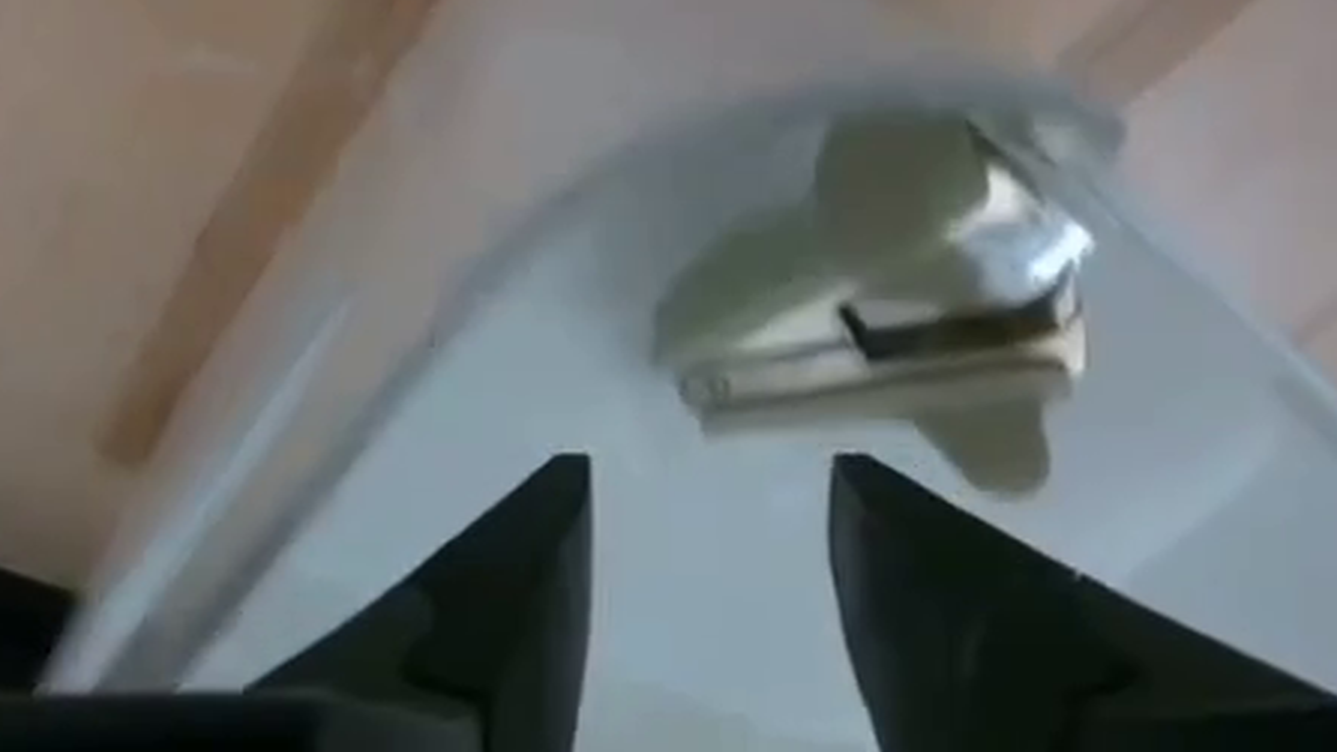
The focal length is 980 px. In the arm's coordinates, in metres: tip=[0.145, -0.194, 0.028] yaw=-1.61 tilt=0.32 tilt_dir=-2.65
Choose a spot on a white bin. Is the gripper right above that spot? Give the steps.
White bin: pixel (571, 163)
Spot straight below the gripper: (666, 320)
Gap right in the picture ≈ -0.012 m
Gap up in the picture ≈ 0.021 m
Picture right, in the arm's axes = (cos(yaw), sin(yaw)) = (cos(-1.61), sin(-1.61)) = (-0.039, -0.999)
Picture up, in the arm's axes = (-sin(yaw), cos(yaw)) = (0.999, -0.039)
Move = gap right · picture right + gap up · picture up = -0.012 · (-0.039, -0.999) + 0.021 · (0.999, -0.039) = (0.021, 0.011) m
Target = tip + move = (0.145, -0.194) + (0.021, 0.011) = (0.166, -0.183) m
Distance to move = √(0.021² + 0.011²) = 0.024 m
Lined up (within 0.02 m)? 0.024 ≥ 0.02, so no
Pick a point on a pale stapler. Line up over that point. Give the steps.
Pale stapler: pixel (897, 298)
Spot straight below the gripper: (666, 320)
Gap right in the picture ≈ 0.027 m
Gap up in the picture ≈ 0.010 m
Picture right, in the arm's axes = (cos(yaw), sin(yaw)) = (cos(-1.61), sin(-1.61)) = (-0.039, -0.999)
Picture up, in the arm's axes = (-sin(yaw), cos(yaw)) = (0.999, -0.039)
Move = gap right · picture right + gap up · picture up = 0.027 · (-0.039, -0.999) + 0.010 · (0.999, -0.039) = (0.009, -0.027) m
Target = tip + move = (0.145, -0.194) + (0.009, -0.027) = (0.154, -0.221) m
Distance to move = √(0.009² + (-0.027)²) = 0.028 m
Already lined up (within 0.02 m)? 0.028 ≥ 0.02, so no
